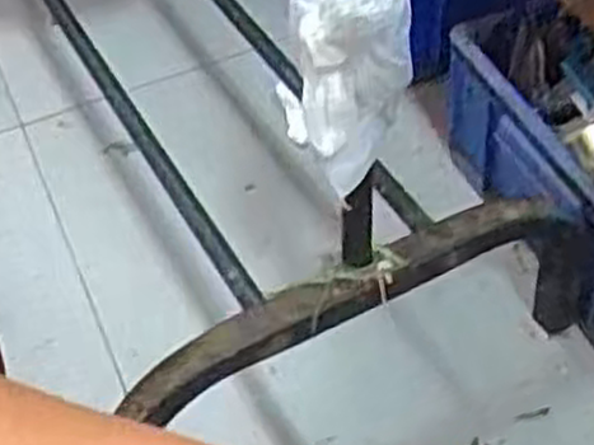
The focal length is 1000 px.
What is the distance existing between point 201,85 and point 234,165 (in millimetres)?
146

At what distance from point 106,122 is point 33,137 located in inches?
2.95

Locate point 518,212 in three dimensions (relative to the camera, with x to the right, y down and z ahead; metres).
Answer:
(0.147, -0.006, 0.667)

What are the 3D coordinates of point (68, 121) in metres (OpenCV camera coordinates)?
(-0.226, -0.100, 0.992)

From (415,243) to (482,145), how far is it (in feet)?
0.70

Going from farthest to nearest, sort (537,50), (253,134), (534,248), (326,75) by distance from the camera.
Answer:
(253,134) → (537,50) → (534,248) → (326,75)

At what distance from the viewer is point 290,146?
0.96 meters

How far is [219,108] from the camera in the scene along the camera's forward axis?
103.4 centimetres

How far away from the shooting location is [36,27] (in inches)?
44.76

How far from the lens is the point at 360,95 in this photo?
1.580ft

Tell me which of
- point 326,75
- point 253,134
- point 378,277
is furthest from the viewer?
point 253,134

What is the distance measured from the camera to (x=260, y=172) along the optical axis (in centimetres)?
93.8

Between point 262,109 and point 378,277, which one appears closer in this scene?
point 378,277

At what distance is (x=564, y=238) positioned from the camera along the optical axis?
27.99 inches

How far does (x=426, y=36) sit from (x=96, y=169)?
356 mm

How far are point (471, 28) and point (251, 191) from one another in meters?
0.24

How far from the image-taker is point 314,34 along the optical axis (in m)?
0.44

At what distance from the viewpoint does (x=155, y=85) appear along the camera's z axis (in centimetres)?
105.1

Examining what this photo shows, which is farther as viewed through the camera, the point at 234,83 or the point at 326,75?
the point at 234,83

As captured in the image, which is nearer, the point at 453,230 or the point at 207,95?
the point at 453,230

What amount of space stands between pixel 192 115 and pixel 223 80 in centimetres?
5.6

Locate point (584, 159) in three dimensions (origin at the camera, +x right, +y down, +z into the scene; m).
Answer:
(0.207, -0.045, 0.720)

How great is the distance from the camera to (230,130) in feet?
3.30
